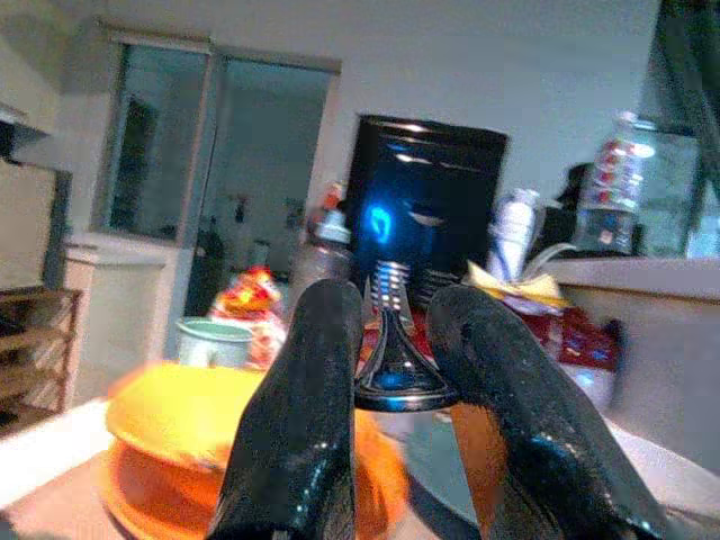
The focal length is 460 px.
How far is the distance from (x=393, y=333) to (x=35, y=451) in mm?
351

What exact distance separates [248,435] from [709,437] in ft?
1.51

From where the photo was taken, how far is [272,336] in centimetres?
60.7

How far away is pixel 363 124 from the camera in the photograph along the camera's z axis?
0.81 metres

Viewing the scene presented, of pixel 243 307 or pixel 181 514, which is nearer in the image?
pixel 181 514

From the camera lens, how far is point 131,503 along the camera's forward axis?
0.880ft

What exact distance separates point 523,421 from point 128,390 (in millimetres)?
330

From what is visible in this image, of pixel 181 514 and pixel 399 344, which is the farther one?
pixel 181 514

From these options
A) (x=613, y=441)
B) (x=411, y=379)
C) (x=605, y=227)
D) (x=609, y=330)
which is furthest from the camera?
(x=605, y=227)

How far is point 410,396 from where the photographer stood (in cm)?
8.2

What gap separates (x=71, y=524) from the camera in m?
0.26

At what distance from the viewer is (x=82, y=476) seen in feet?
1.00

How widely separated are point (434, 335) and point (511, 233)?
0.74 m

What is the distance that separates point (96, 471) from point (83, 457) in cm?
2.7

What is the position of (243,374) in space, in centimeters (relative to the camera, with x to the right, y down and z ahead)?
(-10.2, 9.6, 40.1)

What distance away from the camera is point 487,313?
0.08m

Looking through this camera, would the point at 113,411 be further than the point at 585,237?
No

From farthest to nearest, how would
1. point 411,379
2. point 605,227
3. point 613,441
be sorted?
point 605,227, point 411,379, point 613,441

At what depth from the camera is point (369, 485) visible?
322mm

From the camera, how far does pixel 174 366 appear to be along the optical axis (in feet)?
1.23

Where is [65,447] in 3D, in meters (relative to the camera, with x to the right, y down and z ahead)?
(-0.220, 0.137, 0.340)

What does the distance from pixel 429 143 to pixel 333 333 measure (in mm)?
755

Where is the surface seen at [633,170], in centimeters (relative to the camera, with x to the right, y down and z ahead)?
(45.9, -15.8, 75.3)
